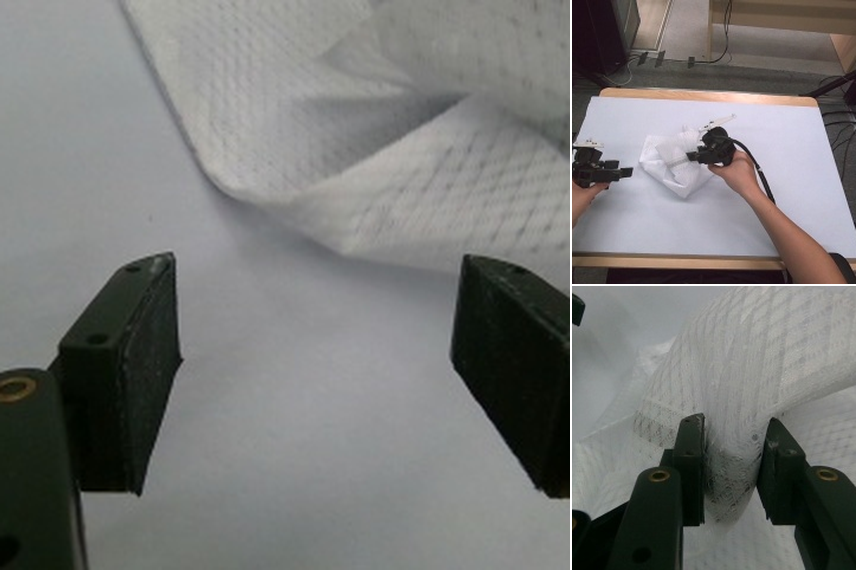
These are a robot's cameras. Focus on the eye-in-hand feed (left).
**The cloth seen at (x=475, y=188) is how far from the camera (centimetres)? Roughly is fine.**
Approximately 17 cm

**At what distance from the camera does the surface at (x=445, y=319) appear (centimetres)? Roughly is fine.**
Approximately 18 cm

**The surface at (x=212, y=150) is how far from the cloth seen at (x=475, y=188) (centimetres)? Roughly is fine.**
Approximately 9 cm

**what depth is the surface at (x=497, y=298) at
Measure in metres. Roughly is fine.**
Approximately 0.09 m

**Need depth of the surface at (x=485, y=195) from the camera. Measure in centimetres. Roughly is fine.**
Approximately 17 cm

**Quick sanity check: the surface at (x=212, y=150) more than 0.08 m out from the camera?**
Yes

